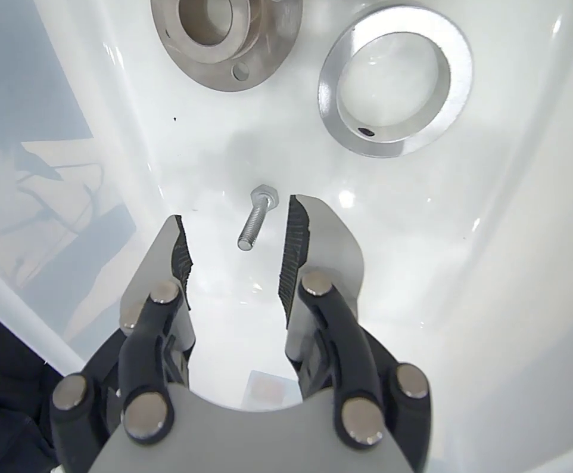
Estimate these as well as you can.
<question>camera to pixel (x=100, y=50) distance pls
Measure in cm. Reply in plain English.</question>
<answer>The z-distance from the camera to pixel (x=100, y=50) is 11 centimeters.</answer>
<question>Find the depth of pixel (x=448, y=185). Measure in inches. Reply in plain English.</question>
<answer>Pixel (x=448, y=185) appears at a camera distance of 5 inches.</answer>
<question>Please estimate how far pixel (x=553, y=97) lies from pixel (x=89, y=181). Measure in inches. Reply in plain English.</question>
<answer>Pixel (x=89, y=181) lies at a distance from pixel (x=553, y=97) of about 8 inches.</answer>
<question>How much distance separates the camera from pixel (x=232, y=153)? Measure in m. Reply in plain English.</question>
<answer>From the viewpoint of this photo, pixel (x=232, y=153) is 0.14 meters away.</answer>
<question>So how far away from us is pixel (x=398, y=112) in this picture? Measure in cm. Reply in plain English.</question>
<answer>From where the picture was taken, pixel (x=398, y=112) is about 11 centimeters away.</answer>
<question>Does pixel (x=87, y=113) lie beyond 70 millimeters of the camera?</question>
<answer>Yes</answer>
